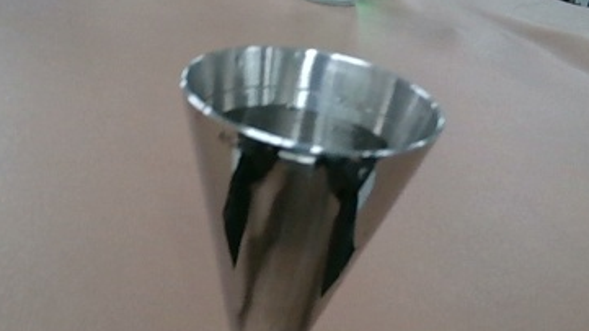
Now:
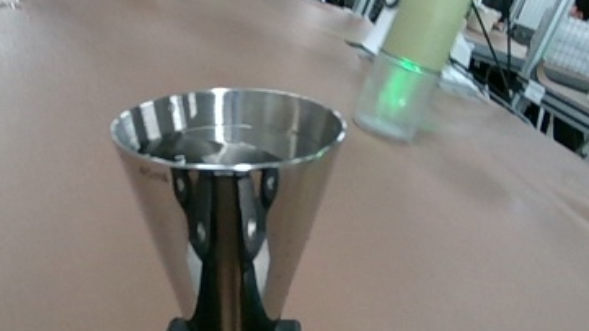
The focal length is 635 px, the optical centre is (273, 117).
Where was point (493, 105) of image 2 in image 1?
out of view
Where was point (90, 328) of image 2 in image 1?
[39, 174]
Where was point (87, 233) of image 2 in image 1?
[34, 113]
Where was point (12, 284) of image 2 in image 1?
out of view
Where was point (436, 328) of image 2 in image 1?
hidden
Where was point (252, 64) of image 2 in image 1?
out of view
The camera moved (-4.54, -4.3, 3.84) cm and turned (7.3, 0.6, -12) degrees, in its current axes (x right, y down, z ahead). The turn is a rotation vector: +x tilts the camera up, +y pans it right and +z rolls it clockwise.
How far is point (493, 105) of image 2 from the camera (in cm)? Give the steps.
Same point in image 1: out of view, so can't triangulate
Depth ≈ 113.0 cm
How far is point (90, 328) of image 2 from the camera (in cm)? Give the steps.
Same point in image 1: (39, 174)
Lens distortion: small
Corrected for the turn = (39, 174) rotated by (-7.3, -0.6, 12) degrees = (13, 205)
Disparity in y = 205 - 328 = -123 px
Pixels from centre = 205 - 117 = 88 px
Depth = (focal length * move down - pixels from centre * move ahead) / disparity = (635 * (-4.3) - 88 * 3.84) / (-123) = (-2730.5 - 337.92) / (-123) = -3068.42 / (-123) = 24.9 cm
